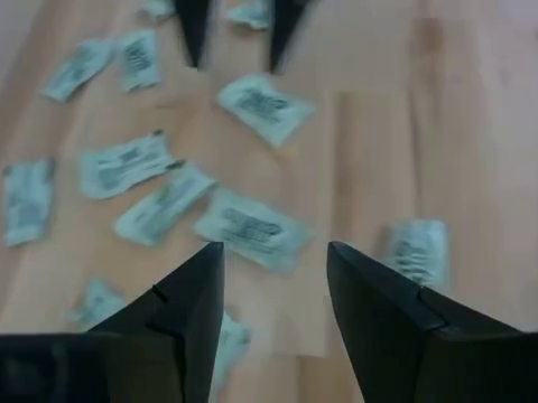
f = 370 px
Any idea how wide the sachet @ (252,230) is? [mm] 30 mm
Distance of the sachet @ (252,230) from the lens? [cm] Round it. 19 cm
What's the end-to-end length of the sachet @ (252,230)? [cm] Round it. 5 cm
